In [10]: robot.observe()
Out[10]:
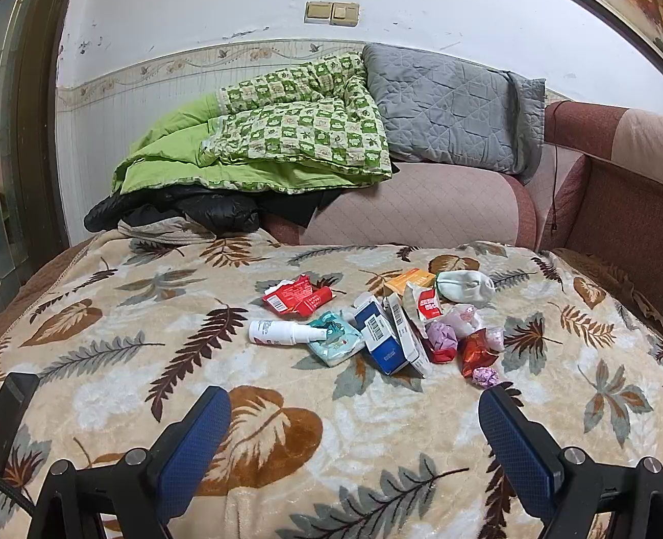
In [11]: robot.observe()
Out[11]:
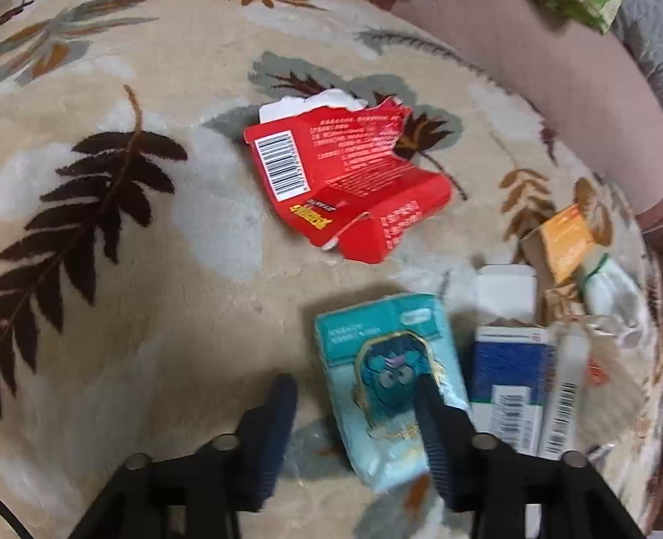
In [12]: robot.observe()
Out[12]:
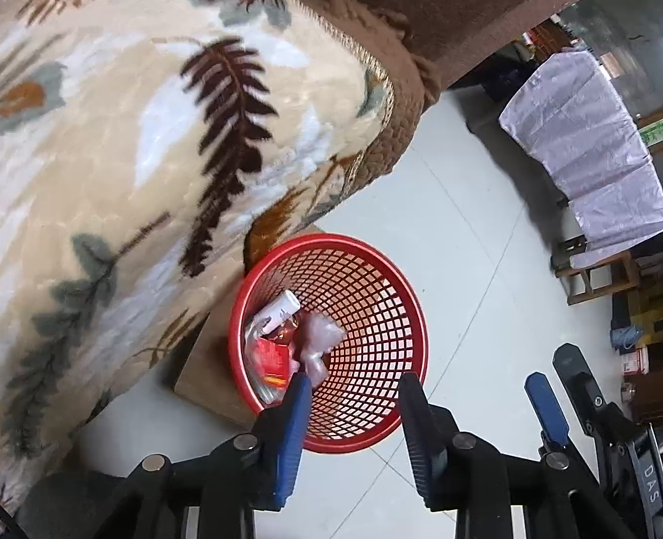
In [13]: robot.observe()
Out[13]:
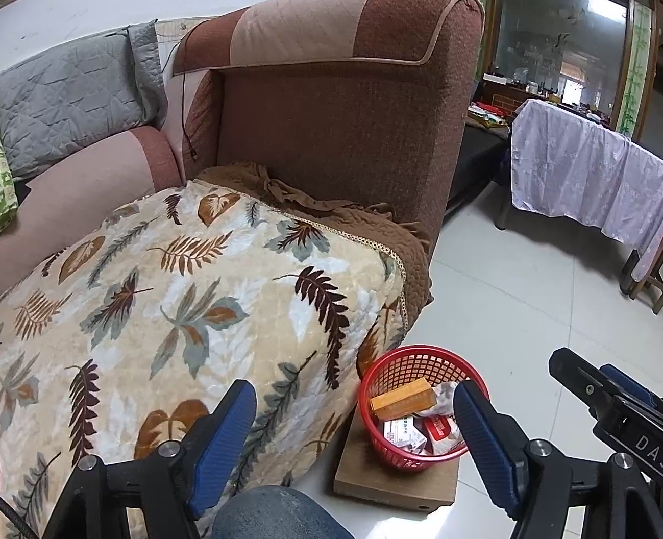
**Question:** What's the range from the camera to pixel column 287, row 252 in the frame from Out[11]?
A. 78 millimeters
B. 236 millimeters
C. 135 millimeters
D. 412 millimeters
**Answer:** C.

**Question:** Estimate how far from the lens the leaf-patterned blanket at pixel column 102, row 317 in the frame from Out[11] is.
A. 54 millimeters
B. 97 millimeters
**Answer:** B.

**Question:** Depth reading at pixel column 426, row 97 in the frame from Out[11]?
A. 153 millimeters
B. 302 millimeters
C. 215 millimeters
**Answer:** C.

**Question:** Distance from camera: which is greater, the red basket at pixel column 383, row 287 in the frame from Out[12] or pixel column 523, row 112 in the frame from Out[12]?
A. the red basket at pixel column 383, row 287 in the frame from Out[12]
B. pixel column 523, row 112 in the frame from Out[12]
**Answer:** B.

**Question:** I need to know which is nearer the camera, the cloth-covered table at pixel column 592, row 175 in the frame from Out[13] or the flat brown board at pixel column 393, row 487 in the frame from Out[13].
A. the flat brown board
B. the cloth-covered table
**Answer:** A.

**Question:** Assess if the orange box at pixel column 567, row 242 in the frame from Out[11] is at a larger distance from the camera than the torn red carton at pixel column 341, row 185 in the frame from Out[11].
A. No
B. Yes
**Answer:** B.

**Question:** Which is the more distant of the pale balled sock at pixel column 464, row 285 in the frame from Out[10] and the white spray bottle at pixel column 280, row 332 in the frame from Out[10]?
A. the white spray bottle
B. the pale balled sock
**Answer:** B.

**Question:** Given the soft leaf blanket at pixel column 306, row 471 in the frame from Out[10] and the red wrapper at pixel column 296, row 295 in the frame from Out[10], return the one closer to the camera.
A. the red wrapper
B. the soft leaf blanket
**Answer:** B.

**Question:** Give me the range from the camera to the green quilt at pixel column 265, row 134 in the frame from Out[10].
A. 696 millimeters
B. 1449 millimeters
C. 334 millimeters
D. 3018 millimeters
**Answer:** A.

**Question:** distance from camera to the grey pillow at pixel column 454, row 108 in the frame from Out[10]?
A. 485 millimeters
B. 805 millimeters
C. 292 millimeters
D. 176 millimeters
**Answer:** B.

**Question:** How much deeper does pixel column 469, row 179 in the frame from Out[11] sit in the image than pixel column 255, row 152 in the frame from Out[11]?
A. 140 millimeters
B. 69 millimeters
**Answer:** B.

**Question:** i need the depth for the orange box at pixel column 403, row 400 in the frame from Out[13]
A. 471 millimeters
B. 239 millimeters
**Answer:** A.

